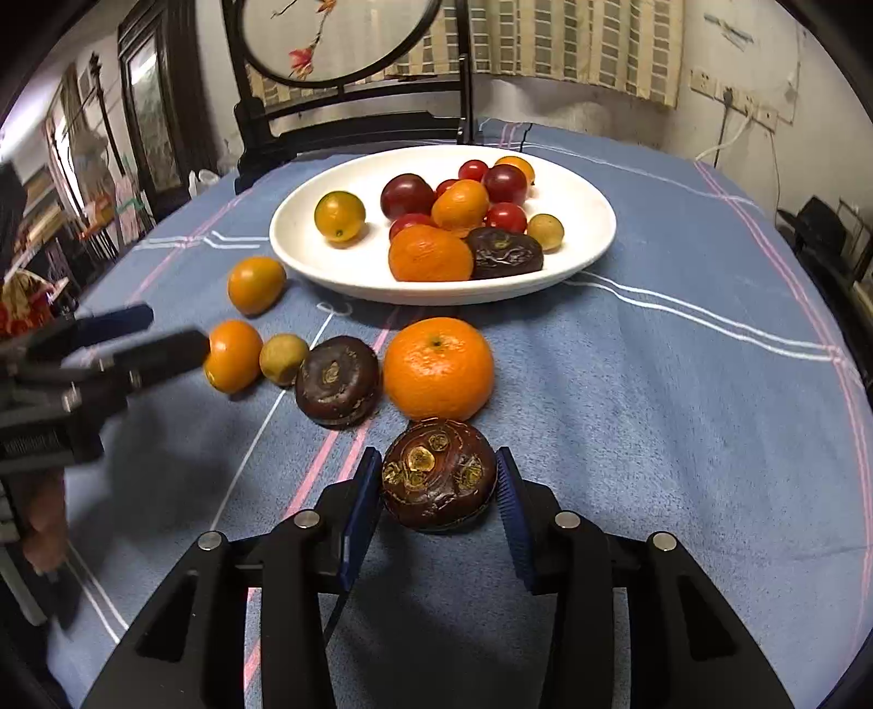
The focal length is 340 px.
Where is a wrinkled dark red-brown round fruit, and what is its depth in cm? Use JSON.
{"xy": [441, 466], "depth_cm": 10.5}
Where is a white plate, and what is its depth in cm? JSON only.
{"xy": [574, 195], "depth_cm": 23.6}
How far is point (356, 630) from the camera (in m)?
0.091
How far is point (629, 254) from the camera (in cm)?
21.4
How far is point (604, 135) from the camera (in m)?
0.746
